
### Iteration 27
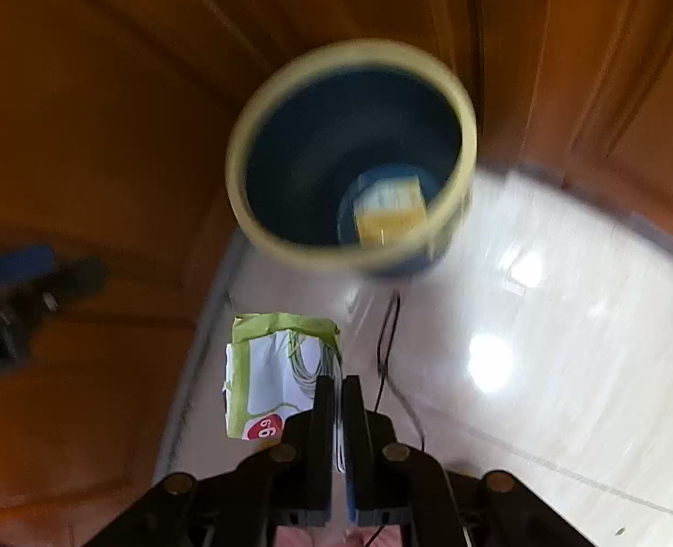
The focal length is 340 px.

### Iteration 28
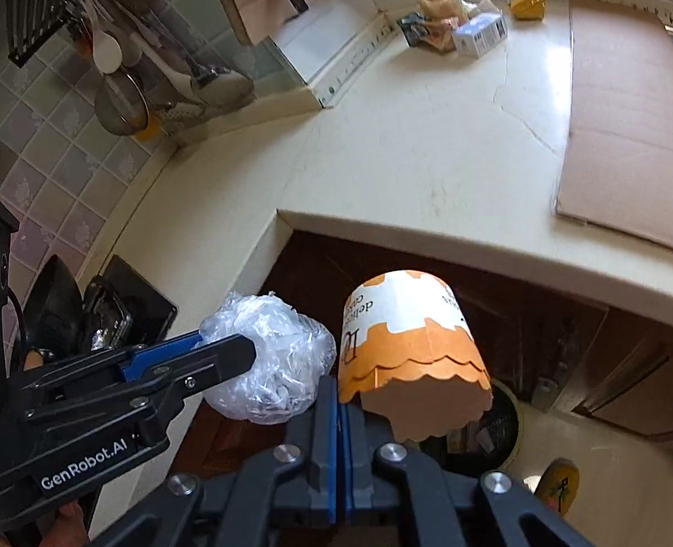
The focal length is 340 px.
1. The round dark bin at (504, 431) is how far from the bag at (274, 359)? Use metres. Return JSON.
{"result_m": 0.730}
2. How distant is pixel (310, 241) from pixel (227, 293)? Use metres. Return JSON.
{"result_m": 0.132}
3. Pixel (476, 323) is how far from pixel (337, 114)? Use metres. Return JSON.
{"result_m": 0.329}
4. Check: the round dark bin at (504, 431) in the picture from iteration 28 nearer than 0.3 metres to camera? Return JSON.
{"result": false}
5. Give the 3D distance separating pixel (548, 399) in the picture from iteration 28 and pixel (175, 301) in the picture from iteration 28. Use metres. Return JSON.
{"result_m": 0.667}
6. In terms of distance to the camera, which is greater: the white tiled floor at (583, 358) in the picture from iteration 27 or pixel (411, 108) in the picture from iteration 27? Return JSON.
{"result": "white tiled floor at (583, 358) in the picture from iteration 27"}
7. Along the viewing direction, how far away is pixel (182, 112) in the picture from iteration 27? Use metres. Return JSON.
{"result_m": 0.364}
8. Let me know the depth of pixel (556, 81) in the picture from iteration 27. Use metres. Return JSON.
{"result_m": 0.191}
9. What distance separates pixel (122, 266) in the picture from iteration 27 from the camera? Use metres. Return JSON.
{"result_m": 0.376}
